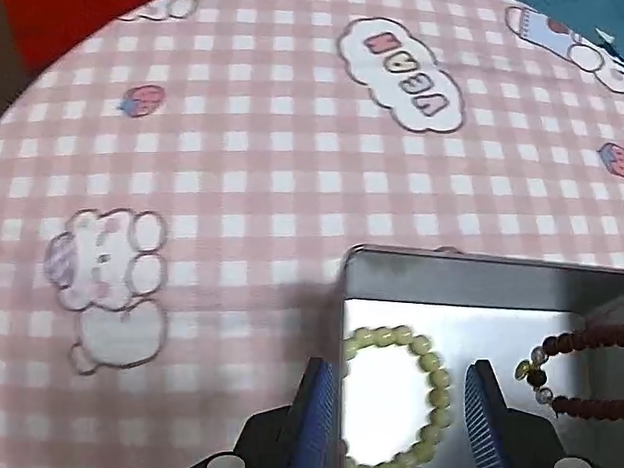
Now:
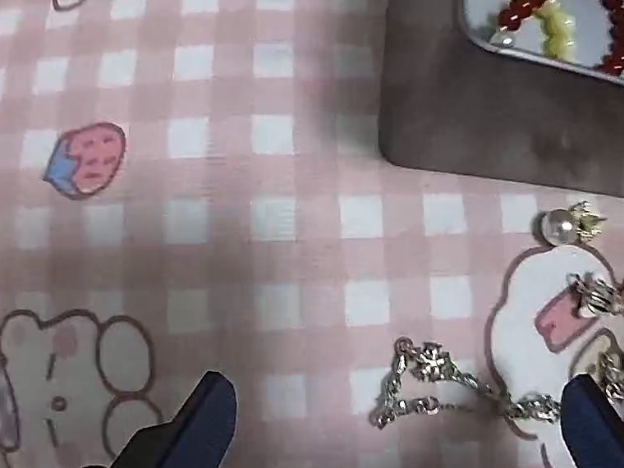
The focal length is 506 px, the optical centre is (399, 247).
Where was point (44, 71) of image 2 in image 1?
[79, 425]
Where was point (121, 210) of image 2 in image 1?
out of view
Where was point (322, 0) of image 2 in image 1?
[270, 380]
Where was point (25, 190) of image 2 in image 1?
out of view
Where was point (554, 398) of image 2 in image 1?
out of view
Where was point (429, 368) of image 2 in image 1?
out of view
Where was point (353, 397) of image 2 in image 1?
out of view
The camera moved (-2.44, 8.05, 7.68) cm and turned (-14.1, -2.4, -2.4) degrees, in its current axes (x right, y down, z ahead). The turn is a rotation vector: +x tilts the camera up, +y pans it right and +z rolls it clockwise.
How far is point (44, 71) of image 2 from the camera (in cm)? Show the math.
Same point in image 1: (79, 425)
Lens distortion: too large to triangulate
Depth ≈ 12.1 cm
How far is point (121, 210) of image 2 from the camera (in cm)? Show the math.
Same point in image 1: out of view, so can't triangulate
Depth ≈ 12.3 cm
